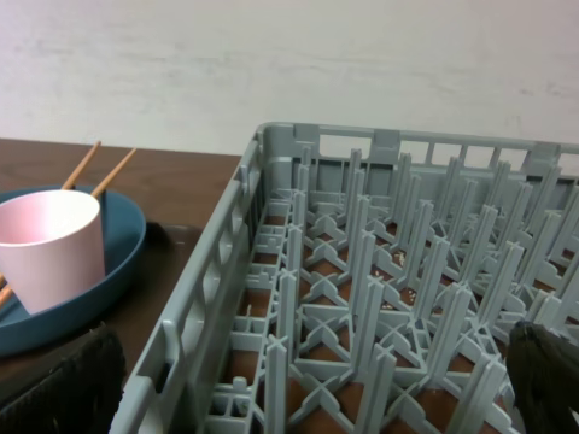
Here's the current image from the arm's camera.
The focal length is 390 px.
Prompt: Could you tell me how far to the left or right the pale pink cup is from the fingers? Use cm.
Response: 21.1 centimeters to the left

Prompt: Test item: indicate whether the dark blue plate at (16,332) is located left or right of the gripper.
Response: Left

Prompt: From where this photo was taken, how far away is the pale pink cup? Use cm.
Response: Approx. 30.2 centimeters

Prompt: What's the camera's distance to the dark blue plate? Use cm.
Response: Approx. 24.9 centimeters

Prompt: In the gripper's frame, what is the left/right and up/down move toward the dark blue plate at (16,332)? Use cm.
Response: 18.7 centimeters to the left and 10.1 centimeters down

